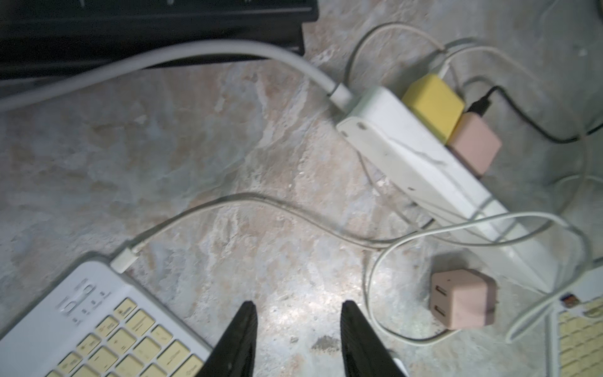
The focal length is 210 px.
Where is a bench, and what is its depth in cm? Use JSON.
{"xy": [195, 146], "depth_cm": 15.9}
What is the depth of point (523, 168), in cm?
21.0
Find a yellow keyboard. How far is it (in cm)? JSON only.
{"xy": [100, 328], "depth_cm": 15.5}
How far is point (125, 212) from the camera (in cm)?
15.6
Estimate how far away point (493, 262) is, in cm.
19.2
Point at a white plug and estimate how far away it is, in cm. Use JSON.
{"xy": [123, 259], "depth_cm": 15.4}
